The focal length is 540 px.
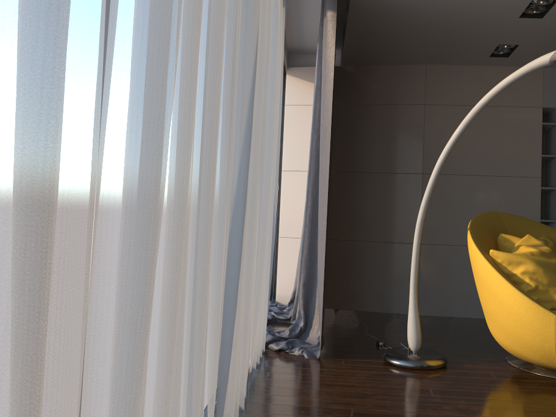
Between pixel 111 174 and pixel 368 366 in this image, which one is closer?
pixel 111 174

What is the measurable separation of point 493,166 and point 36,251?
5.15m

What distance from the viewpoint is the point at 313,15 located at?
4682 mm

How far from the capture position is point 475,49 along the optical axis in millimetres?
4670

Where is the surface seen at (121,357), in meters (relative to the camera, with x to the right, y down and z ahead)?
(-0.23, 0.22, 0.83)

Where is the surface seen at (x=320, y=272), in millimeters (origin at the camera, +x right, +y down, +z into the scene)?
(281, 418, 3495)

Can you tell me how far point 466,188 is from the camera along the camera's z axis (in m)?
5.12

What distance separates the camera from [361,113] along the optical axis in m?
5.41

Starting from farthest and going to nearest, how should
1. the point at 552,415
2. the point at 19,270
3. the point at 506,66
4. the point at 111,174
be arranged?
the point at 506,66 → the point at 552,415 → the point at 111,174 → the point at 19,270

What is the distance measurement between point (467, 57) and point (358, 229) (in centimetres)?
198

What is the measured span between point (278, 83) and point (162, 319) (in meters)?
2.72

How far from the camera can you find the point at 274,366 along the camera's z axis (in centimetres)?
324

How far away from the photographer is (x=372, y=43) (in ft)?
15.5

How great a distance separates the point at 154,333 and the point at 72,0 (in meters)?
0.64

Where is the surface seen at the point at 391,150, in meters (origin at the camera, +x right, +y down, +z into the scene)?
(1.14, -0.59, 5.30)

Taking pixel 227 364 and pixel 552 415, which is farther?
pixel 552 415

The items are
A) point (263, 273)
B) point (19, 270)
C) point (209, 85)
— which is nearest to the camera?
point (19, 270)

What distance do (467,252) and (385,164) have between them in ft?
3.89

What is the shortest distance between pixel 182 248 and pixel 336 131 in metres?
4.54

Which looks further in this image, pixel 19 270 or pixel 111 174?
pixel 111 174

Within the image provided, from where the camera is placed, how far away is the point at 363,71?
542 centimetres

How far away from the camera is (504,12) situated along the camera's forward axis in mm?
3829

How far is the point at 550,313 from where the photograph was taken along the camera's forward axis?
2776 millimetres
